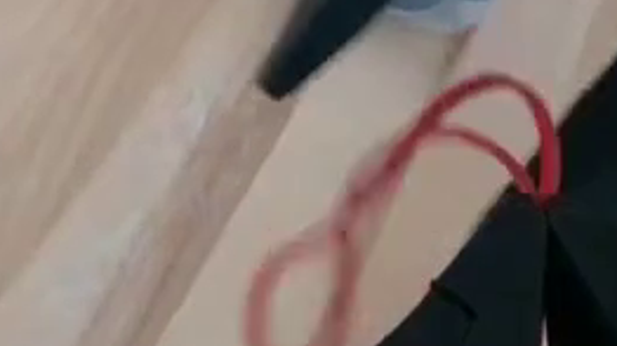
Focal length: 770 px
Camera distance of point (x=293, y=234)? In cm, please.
Around 27 cm
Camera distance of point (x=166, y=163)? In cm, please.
Around 27 cm
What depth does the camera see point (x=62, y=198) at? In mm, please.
Around 264 mm
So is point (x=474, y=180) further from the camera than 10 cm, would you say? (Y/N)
Y
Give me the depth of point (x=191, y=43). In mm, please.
Around 291 mm
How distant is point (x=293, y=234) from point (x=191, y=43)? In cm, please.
Around 8 cm
